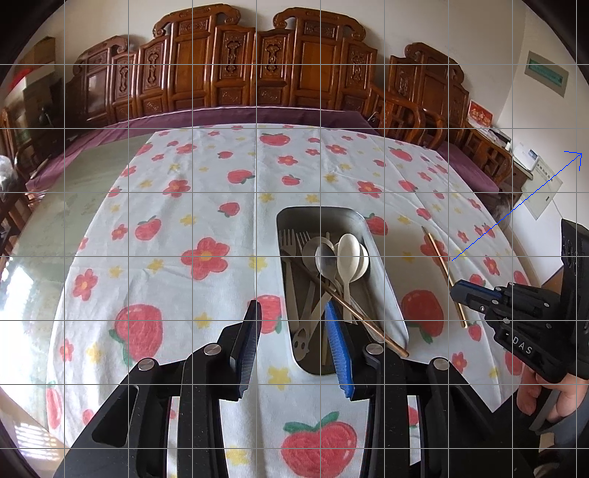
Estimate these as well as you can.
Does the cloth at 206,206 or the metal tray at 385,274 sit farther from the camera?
The cloth is more distant.

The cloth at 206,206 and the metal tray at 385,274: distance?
Roughly 29.4 cm in a straight line.

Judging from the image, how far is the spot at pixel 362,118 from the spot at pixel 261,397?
Around 129.8 cm, point to point.

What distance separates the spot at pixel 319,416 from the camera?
Estimated at 19.0 cm.

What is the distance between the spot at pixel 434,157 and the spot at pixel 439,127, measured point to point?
Just about 21.9 cm.

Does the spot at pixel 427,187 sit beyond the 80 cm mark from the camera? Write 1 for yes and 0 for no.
0

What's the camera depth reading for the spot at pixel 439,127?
I'd estimate 70.9 cm.

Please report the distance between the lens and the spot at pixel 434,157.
Estimated at 65.4 cm.

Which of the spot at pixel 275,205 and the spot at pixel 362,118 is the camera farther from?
The spot at pixel 362,118 is further.

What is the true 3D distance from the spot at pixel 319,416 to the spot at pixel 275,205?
Somewhere around 31.6 cm.

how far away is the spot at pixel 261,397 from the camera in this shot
It's roughly 19.8 cm from the lens.

